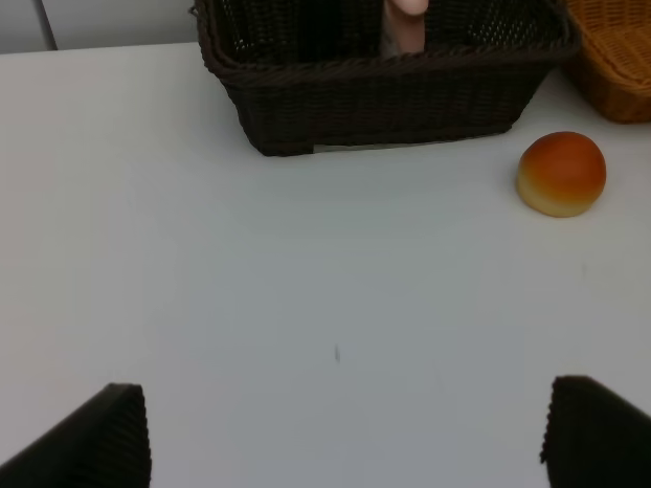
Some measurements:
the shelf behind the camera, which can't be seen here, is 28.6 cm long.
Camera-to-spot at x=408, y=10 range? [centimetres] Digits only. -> 52.1
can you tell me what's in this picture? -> a white table with a dark woven basket holding a few things, part of a lighter orange-brown basket, and a round orange and yellow item, with dark gripper fingers at the bottom corners.
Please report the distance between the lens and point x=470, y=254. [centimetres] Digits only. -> 48.4
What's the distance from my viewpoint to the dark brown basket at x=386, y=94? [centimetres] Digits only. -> 50.0
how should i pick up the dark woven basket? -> hold it by its sturdy rim and keep it level so nothing inside tips out.
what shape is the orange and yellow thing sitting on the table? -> it's round, like a slightly squashed ball.
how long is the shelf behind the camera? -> the shelf is 28.6 cm long.
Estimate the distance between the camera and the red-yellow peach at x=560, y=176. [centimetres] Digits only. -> 49.0
